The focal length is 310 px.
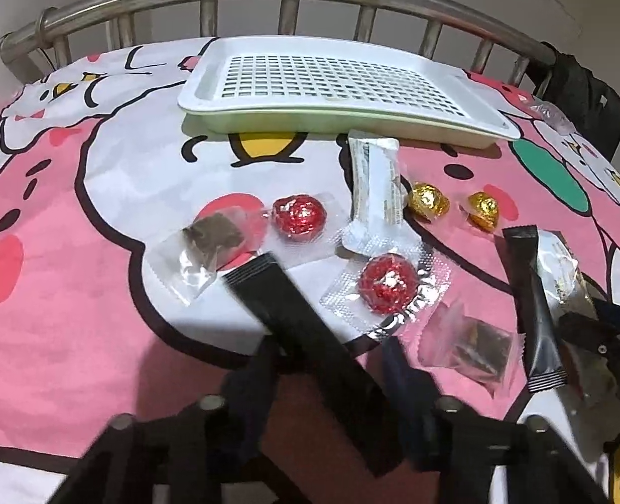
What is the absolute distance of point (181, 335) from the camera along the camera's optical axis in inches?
4.96

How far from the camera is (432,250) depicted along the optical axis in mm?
175

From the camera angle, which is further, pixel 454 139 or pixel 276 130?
pixel 454 139

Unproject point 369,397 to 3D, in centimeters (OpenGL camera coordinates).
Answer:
(2.3, -5.7, -11.0)

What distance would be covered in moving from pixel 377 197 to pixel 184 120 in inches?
7.06

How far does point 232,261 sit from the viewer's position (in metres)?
0.155

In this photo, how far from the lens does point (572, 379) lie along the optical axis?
0.405 feet

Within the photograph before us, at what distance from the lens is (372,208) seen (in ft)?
0.593

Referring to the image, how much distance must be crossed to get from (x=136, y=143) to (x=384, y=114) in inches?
7.65

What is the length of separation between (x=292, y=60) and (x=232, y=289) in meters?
0.337

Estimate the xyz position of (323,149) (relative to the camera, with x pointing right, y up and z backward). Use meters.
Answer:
(0.010, 0.078, -0.227)

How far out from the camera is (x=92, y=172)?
0.180 metres

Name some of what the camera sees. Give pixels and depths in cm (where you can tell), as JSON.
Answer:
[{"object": "long black sachet", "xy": [304, 331], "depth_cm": 12.5}, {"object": "white perforated tray", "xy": [349, 85], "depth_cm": 30.1}, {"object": "black bag", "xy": [585, 100]}, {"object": "white stick packet", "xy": [377, 180], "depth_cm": 19.6}]

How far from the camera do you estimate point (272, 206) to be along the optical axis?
0.545 ft

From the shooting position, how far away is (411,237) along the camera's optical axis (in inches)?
7.05

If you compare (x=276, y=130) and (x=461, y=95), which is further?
(x=461, y=95)

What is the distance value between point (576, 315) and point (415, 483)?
0.137m

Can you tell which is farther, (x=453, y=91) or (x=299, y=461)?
(x=453, y=91)
